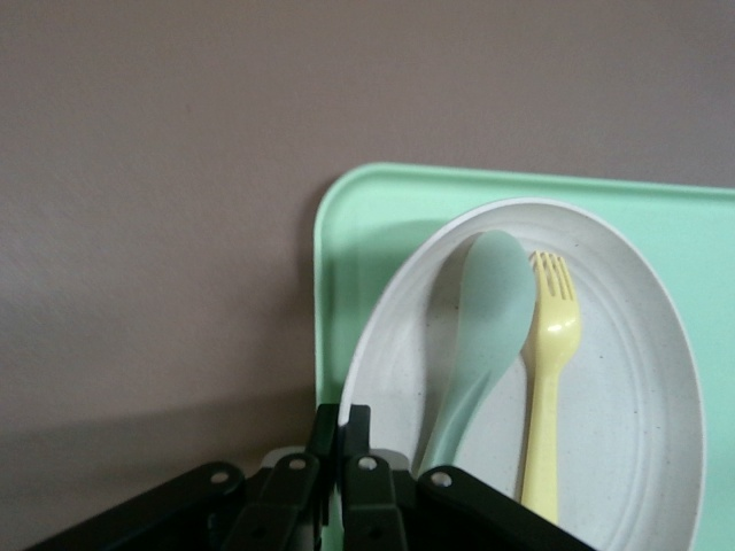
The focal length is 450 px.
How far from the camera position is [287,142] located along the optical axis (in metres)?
0.21

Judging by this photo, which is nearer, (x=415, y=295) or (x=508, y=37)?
(x=415, y=295)

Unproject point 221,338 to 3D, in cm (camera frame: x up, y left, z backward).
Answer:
(-2.6, 6.7, -19.8)

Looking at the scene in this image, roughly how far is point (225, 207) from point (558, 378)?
0.17 m

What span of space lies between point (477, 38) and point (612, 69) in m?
0.10

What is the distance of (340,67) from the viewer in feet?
0.70

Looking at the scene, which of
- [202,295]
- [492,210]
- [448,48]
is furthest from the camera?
[448,48]

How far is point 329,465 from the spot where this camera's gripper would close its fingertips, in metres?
0.04

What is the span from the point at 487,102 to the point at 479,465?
0.18 metres

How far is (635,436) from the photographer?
0.21 meters

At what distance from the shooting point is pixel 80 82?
0.18 meters

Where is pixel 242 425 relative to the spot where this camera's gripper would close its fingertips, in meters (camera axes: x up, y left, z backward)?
(-0.003, 0.048, -0.037)

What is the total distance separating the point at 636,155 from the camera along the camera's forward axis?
0.28 metres

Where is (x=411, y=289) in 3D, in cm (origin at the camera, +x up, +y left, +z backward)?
(-0.4, -1.6, -18.0)

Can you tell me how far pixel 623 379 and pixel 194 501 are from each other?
0.20m

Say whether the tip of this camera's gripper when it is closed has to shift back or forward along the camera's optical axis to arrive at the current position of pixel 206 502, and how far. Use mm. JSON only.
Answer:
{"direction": "back", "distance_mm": 62}

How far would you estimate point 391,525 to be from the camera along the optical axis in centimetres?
8.8

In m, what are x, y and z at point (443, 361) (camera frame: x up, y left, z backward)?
(-0.034, -0.030, -0.186)

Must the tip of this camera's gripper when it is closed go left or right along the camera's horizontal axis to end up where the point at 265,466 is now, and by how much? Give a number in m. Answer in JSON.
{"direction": "left", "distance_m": 0.019}

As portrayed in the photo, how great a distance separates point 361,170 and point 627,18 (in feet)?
0.68

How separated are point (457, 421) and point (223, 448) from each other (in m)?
0.10

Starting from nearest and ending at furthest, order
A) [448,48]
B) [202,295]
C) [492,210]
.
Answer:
[492,210]
[202,295]
[448,48]

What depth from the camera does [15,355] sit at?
17.4 centimetres

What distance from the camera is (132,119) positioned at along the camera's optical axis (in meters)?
0.19

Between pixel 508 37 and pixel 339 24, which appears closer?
pixel 339 24

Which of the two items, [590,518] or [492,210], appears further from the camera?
[590,518]

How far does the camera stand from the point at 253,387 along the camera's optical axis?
0.664ft
